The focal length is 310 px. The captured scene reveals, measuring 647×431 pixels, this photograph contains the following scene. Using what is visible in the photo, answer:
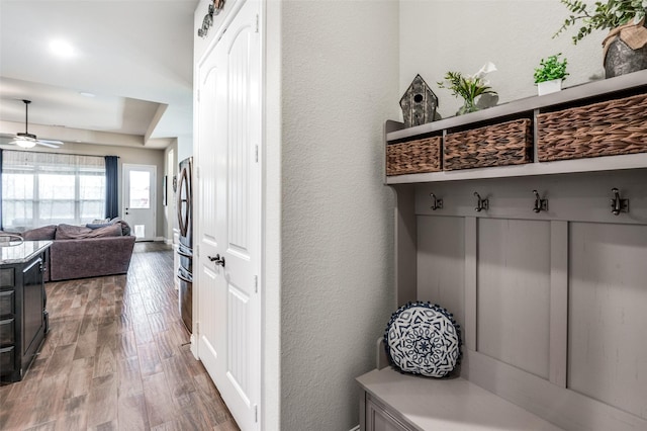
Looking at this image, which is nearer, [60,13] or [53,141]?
[60,13]

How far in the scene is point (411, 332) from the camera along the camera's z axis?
141 cm

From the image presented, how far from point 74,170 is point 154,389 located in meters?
8.58

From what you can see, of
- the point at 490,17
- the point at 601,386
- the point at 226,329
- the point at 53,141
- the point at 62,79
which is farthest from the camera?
the point at 53,141

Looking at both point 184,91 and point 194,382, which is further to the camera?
point 184,91

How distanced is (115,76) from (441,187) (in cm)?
420

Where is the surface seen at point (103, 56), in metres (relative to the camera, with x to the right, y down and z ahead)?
(-2.34, -1.69, 3.31)

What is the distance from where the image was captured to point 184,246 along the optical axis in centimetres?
310

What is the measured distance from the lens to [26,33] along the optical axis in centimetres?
286

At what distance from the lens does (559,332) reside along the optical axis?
3.67 ft

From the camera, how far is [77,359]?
2492 mm

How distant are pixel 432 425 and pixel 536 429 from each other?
362 mm

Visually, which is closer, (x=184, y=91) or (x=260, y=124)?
(x=260, y=124)

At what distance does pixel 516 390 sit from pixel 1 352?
10.1 feet

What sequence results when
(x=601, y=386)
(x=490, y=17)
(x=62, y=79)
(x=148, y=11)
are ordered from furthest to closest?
(x=62, y=79)
(x=148, y=11)
(x=490, y=17)
(x=601, y=386)

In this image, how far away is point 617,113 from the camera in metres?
0.83

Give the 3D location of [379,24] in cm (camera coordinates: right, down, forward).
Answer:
(30, -101, 165)

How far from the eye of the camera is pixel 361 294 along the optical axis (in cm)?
156

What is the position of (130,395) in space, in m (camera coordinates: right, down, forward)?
(-1.26, 1.18, 2.04)

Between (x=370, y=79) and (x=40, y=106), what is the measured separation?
22.9ft

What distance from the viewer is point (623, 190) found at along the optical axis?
986 mm

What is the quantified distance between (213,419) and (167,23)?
10.2 ft

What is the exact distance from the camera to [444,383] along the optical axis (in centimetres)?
137
